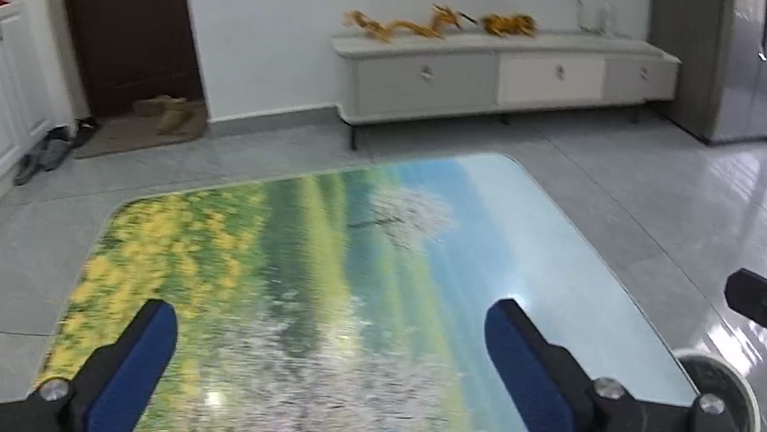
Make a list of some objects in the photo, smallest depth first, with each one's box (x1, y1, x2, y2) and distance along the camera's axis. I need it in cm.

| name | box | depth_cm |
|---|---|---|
| white tv cabinet | [332, 33, 679, 149] | 154.6 |
| golden dragon figurine | [344, 10, 442, 43] | 159.1 |
| shoe | [13, 144, 42, 186] | 179.3 |
| shoe | [36, 139, 72, 171] | 190.9 |
| shoe | [156, 104, 192, 134] | 206.4 |
| brown doormat | [74, 101, 208, 159] | 212.9 |
| shoe | [71, 116, 100, 149] | 214.8 |

